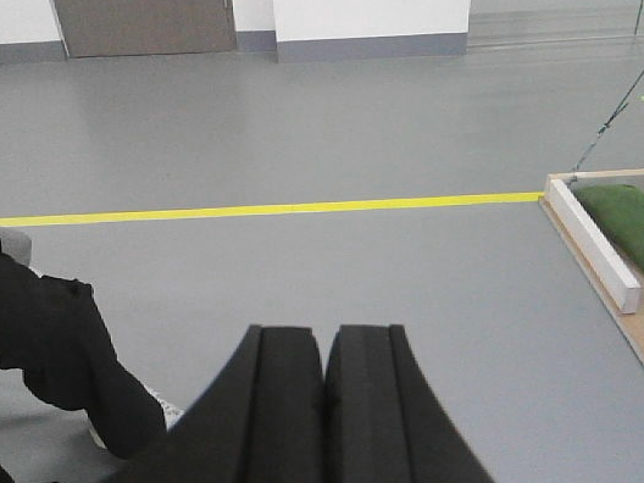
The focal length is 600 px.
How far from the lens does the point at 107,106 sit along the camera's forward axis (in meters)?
2.716

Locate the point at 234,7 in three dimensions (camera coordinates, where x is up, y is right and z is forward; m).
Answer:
(1.234, -0.461, 3.148)

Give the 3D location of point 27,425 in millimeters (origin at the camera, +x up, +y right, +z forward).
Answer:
(-371, -596, 1257)

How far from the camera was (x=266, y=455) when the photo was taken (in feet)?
0.319

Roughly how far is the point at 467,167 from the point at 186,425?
2.026m

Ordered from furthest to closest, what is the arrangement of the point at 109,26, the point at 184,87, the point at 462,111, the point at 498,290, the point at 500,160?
the point at 109,26
the point at 184,87
the point at 462,111
the point at 500,160
the point at 498,290

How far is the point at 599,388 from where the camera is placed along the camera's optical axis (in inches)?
48.76

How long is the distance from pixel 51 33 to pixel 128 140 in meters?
1.305

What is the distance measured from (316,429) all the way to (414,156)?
2.075 m

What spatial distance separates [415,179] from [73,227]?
1092 millimetres

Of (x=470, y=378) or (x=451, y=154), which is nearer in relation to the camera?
(x=470, y=378)

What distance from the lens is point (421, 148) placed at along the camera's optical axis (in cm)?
217.8

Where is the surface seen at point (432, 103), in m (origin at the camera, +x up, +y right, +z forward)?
(0.585, 0.465, 2.522)

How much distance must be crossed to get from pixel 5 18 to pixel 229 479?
12.225ft

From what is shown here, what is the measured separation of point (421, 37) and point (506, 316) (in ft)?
6.461

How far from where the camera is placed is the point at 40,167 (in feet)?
7.343

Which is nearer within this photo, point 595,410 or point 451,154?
point 595,410

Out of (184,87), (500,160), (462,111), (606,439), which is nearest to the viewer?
(606,439)

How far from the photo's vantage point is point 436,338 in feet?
4.534

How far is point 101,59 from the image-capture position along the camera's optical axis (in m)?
3.315

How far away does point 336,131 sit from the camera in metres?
2.344

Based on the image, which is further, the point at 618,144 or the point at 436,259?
the point at 618,144

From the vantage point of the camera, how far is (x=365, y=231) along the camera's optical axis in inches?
69.23
